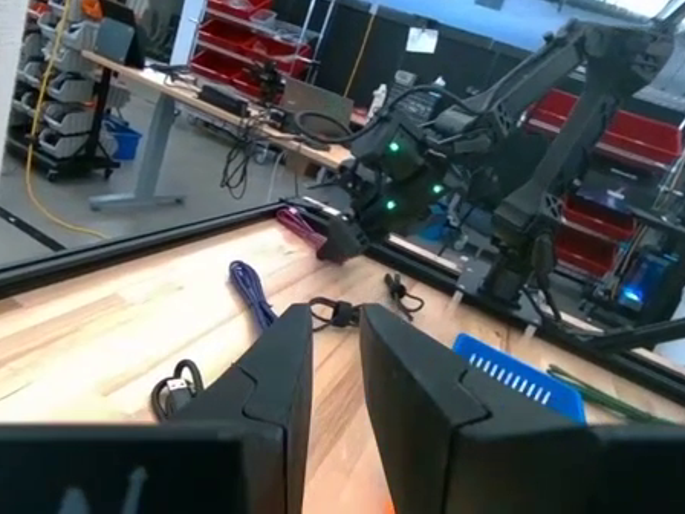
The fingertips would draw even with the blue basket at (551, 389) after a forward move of 28.3 cm.
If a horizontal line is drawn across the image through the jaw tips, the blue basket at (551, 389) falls below it.
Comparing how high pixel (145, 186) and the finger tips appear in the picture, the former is higher.
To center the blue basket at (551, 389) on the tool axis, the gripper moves 22.4 cm to the right and 22.4 cm down.
